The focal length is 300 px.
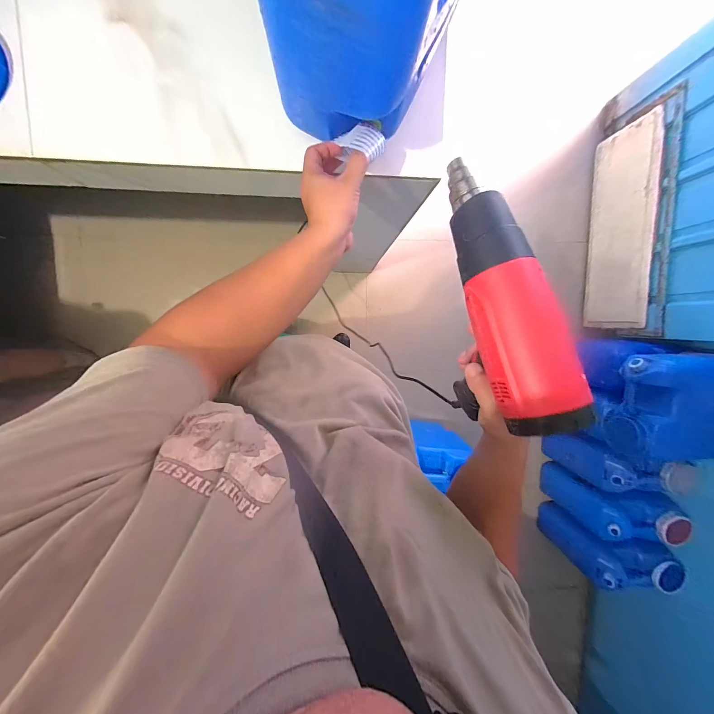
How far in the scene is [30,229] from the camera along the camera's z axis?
109.0 centimetres

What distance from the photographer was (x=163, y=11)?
40.9 centimetres

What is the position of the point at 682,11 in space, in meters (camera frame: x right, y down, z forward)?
(1.267, -1.347, 1.170)

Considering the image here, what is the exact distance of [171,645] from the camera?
0.128 metres

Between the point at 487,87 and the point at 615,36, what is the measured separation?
594 millimetres

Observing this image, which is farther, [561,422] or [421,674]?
[561,422]

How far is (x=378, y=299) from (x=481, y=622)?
4.067 feet

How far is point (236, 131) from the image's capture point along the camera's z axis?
446 mm

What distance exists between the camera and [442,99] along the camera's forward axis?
184.5cm

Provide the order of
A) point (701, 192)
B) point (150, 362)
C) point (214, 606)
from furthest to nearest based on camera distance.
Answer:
point (701, 192), point (150, 362), point (214, 606)

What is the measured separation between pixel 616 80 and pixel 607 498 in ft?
5.980

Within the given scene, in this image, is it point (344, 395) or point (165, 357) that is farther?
point (344, 395)

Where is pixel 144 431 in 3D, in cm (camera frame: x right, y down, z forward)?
(-14.3, 5.0, 20.2)

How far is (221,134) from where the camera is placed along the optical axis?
1.464ft

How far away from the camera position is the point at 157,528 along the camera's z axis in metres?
0.152

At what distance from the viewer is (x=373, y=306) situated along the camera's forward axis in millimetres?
1385

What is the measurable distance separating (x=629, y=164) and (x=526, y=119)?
0.769 metres

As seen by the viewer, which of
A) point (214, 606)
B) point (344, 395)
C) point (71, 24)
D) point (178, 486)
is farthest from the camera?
point (71, 24)

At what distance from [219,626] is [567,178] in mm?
2100

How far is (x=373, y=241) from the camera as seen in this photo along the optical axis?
3.969 ft

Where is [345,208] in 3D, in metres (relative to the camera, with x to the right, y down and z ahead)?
(-0.014, -0.181, 0.367)

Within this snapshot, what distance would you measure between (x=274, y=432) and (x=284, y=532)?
0.110m

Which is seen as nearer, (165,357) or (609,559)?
(165,357)
